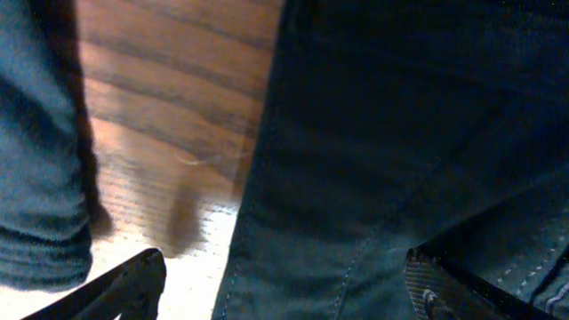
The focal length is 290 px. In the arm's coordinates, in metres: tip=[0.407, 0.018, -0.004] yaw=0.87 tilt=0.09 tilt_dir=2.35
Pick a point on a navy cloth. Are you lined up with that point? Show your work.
Navy cloth: at (44, 229)
Where the gripper would land: (283, 252)
Error right in the picture ≈ -0.067 m
Error up in the picture ≈ 0.018 m
Picture right, in the arm's axes = (cos(yaw), sin(yaw)) = (cos(0.87), sin(0.87)) = (0.645, 0.764)
Picture up, in the arm's axes = (-sin(yaw), cos(yaw)) = (-0.764, 0.645)
Move = error right × picture right + error up × picture up = -0.067 × (0.645, 0.764) + 0.018 × (-0.764, 0.645) = (-0.057, -0.040) m
New position = tip + move = (0.407, 0.018) + (-0.057, -0.040) = (0.350, -0.022) m
Length of the move = √((-0.057)² + (-0.040)²) = 0.070 m
Lined up (within 0.02 m)? 0.070 ≥ 0.02, so no
